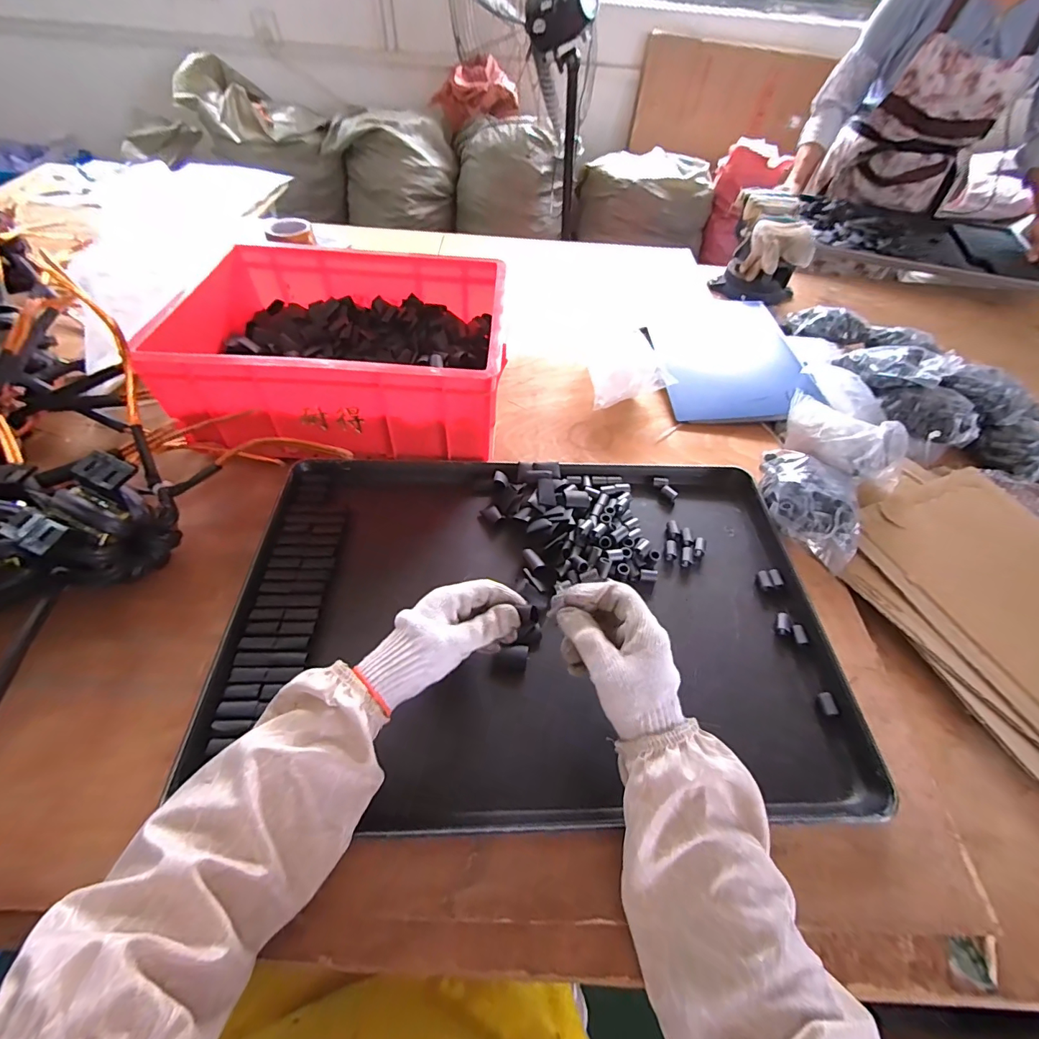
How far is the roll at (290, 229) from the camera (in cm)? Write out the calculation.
Opposite edges: (265, 232), (315, 236)
Physical span ≈ 10.0 cm
Apparent span = √((315 − 265)² + (236 − 232)²) = 50 px
Focal length ≈ 450 px
Distance from the camera = focal length × physical span / apparent span = 450 × 10.0 / 50 = 90.0 cm
